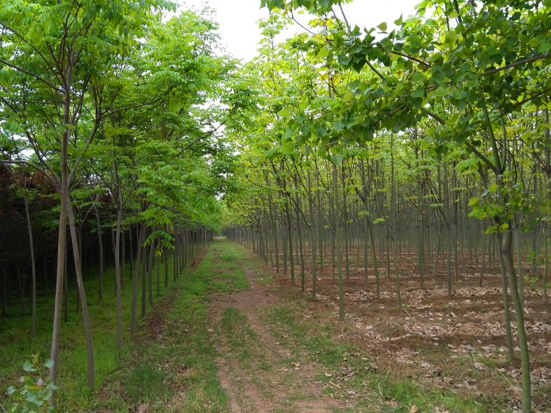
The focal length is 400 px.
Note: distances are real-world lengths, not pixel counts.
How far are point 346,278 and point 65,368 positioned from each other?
1337 cm

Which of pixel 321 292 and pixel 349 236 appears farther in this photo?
pixel 349 236

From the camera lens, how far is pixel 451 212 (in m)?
18.1

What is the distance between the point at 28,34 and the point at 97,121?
2233mm

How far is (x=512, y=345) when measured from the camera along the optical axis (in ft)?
27.9

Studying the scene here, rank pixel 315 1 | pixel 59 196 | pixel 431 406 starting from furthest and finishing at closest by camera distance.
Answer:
pixel 59 196 > pixel 431 406 > pixel 315 1

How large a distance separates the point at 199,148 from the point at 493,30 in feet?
27.5

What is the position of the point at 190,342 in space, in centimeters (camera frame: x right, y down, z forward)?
(-233, 372, 1077)

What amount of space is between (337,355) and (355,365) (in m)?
0.70

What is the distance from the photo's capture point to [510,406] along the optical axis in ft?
20.5

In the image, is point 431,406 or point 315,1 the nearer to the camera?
point 315,1

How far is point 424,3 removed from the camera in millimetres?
5049

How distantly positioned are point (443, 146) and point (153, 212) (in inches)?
236

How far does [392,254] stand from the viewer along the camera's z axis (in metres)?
32.3

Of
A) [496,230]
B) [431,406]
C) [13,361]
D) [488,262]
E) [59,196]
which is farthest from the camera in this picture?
[488,262]

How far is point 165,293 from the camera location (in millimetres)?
19002

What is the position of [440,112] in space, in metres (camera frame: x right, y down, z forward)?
(2.27, -1.29, 5.83)

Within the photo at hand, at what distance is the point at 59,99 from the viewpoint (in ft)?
23.4

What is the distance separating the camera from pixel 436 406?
6.28m

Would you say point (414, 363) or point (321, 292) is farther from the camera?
point (321, 292)

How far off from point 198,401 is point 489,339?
7150 mm

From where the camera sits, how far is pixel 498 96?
12.5 ft

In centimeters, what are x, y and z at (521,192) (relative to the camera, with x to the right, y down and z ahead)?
(257, -14, 445)
